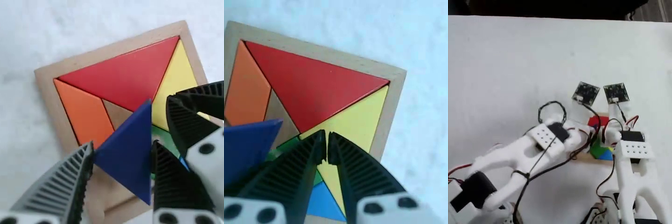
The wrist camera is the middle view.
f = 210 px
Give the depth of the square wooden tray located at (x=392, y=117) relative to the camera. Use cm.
14.1 cm.
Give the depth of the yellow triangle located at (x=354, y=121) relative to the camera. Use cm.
13.9 cm.
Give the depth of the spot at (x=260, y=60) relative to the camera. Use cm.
13.5 cm.
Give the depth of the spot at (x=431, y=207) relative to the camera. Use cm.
15.3 cm.
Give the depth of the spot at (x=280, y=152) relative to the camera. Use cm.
13.9 cm.
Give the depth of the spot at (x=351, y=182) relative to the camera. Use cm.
8.7 cm.
